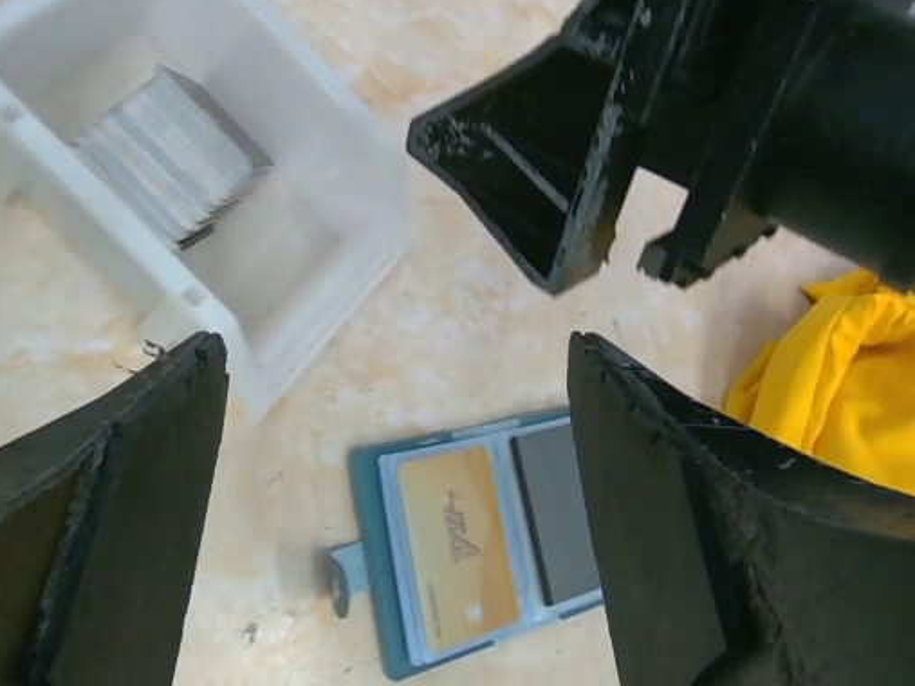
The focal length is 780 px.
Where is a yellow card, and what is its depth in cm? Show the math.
Position in the image: (464, 582)
Endpoints: (441, 453), (474, 636)
Span in pixels = sqrt((474 - 441)**2 + (636 - 453)**2) = 186 px
Physical span ~ 8.5 cm
Distance = focal length * physical span / span in pixels = 780 * 8.5 / 186 = 35.6 cm
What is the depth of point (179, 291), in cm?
27.7
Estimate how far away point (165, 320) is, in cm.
31.3
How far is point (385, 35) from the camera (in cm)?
46.0
